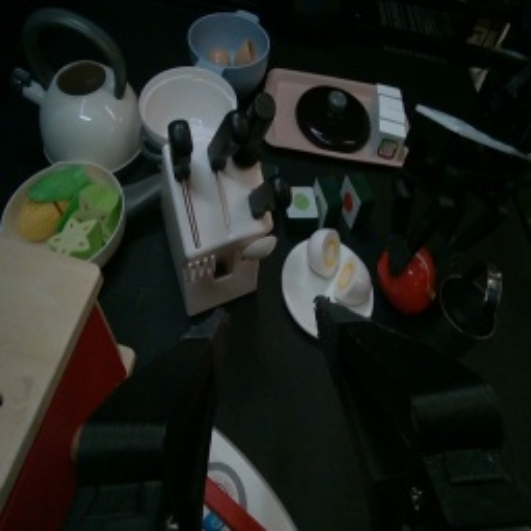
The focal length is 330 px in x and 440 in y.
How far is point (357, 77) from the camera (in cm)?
58.0
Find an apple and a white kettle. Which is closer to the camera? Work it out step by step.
Apple: at (411, 291), depth ≈ 32.4 cm
White kettle: at (90, 108), depth ≈ 38.0 cm
Depths: 32.4 < 38.0
Closer to the camera: apple
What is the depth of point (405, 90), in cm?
57.7
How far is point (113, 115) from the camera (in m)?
0.39
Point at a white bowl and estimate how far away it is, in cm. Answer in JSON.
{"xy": [9, 216], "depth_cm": 33.8}
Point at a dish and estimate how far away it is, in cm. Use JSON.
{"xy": [301, 287], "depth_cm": 34.6}
